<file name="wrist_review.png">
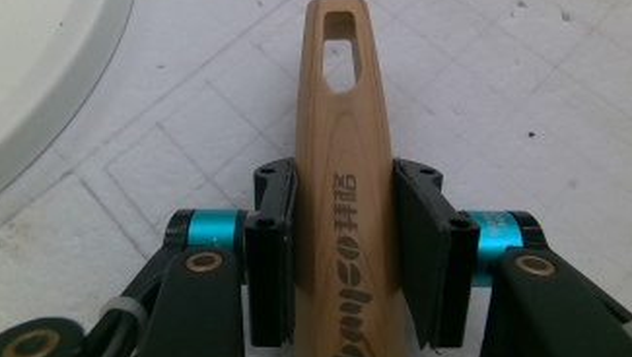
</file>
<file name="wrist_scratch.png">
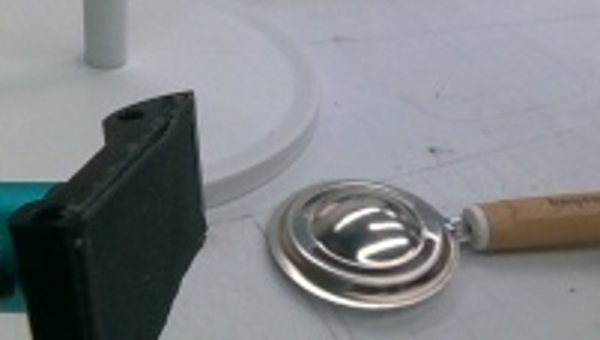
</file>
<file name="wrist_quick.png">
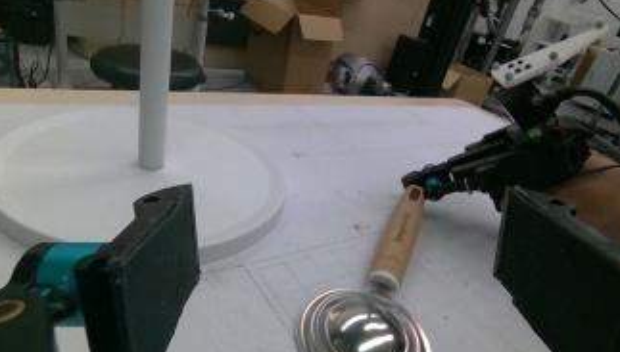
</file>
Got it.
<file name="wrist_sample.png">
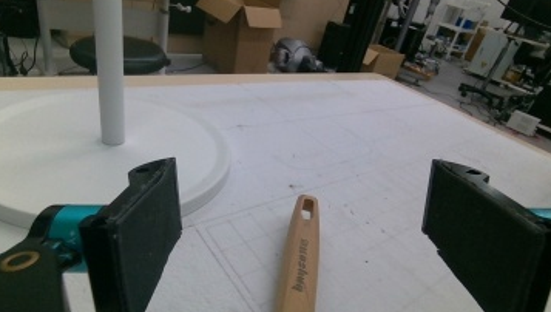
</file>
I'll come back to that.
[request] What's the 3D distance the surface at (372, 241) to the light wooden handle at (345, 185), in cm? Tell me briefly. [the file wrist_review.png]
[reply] ~1.2 centimetres
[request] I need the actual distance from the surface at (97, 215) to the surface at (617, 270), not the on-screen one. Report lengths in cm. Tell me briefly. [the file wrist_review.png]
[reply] Around 13.8 centimetres, point to point.
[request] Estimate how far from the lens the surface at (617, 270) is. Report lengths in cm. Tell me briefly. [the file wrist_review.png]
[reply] About 10.8 centimetres.
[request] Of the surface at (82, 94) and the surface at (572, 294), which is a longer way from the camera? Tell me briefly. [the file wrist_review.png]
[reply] The surface at (82, 94) is further.
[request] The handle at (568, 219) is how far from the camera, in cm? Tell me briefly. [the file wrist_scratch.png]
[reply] It's 26.2 centimetres away.
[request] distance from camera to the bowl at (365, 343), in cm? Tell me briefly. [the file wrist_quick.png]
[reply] Close to 22.7 centimetres.
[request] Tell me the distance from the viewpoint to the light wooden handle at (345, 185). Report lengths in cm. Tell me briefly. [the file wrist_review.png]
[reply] Roughly 8.1 centimetres from the viewpoint.
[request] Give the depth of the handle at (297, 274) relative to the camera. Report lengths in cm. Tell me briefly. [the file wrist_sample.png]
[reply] 19.8 centimetres.
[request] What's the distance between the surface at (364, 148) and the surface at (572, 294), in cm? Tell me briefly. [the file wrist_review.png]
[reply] Roughly 4.2 centimetres.
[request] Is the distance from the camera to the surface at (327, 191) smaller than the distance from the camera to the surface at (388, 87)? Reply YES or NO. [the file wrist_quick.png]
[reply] YES.
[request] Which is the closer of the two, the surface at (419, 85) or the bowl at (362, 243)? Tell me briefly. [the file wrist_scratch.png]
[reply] The bowl at (362, 243) sits closer.
